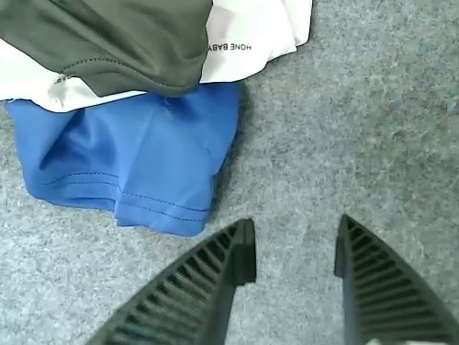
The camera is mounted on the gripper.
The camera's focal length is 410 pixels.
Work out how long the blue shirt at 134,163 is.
122 mm
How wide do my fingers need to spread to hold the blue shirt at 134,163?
72 mm
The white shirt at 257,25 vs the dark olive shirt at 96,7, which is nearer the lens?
The dark olive shirt
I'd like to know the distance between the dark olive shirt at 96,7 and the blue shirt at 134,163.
82 mm
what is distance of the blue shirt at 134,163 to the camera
233 mm
